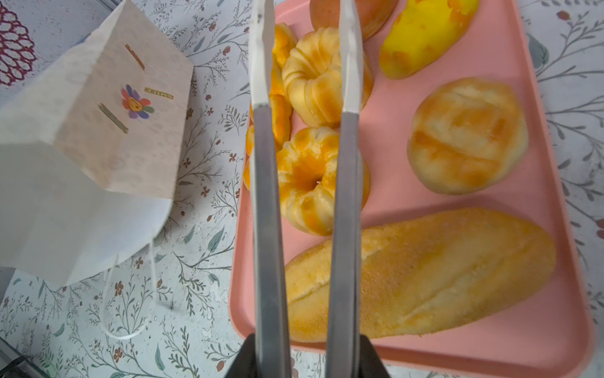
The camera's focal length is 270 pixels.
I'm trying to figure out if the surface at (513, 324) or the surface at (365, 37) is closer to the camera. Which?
The surface at (513, 324).
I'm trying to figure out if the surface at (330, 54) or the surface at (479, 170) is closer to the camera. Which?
The surface at (479, 170).
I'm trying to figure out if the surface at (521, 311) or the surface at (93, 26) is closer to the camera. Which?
The surface at (521, 311).
